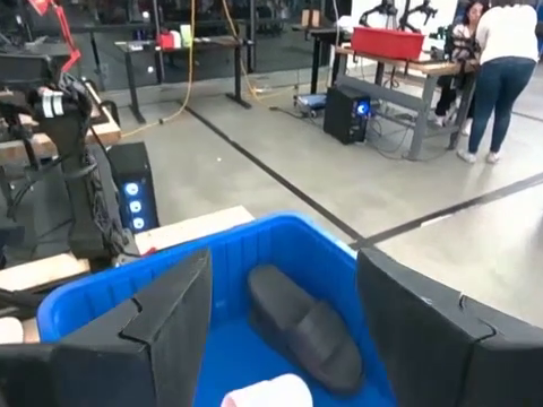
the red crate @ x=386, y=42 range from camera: 329 cm
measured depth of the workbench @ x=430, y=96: 316 cm
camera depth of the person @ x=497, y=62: 295 cm
